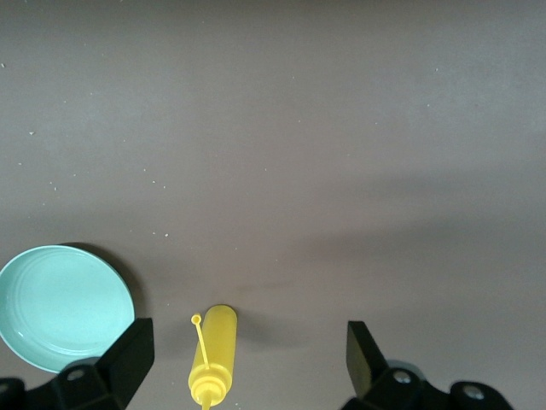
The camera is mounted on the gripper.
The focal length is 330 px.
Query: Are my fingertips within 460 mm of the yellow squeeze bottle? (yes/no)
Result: yes
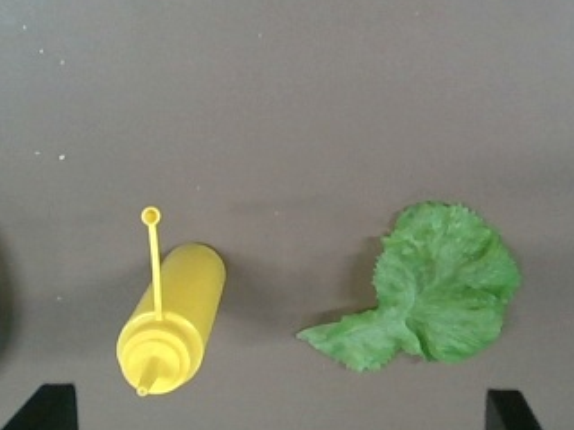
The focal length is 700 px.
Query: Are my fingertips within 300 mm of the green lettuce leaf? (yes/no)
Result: no
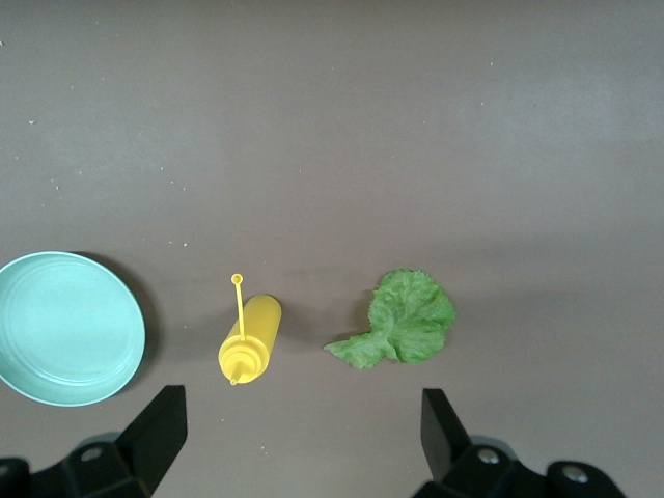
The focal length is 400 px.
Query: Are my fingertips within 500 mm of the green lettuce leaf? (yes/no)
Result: yes
